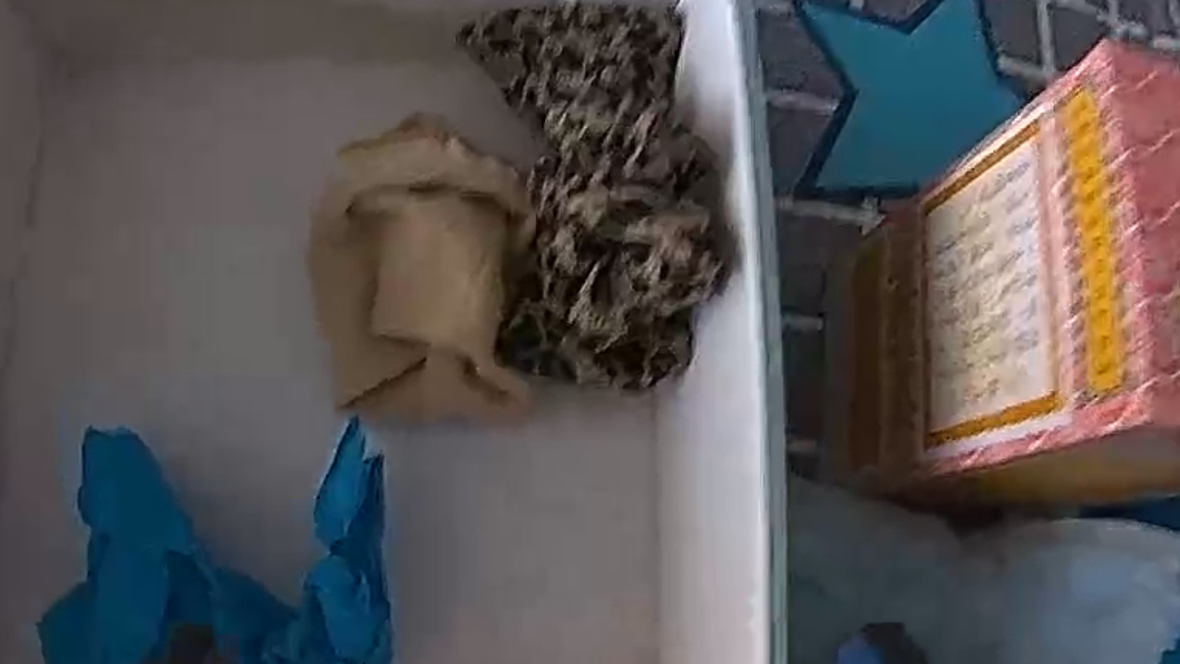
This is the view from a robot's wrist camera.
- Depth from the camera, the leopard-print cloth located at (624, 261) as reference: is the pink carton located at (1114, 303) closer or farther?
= closer
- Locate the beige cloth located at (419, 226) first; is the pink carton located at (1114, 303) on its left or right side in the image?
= right
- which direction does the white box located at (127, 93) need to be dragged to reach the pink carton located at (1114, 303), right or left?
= right
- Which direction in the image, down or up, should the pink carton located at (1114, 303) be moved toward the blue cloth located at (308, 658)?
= down
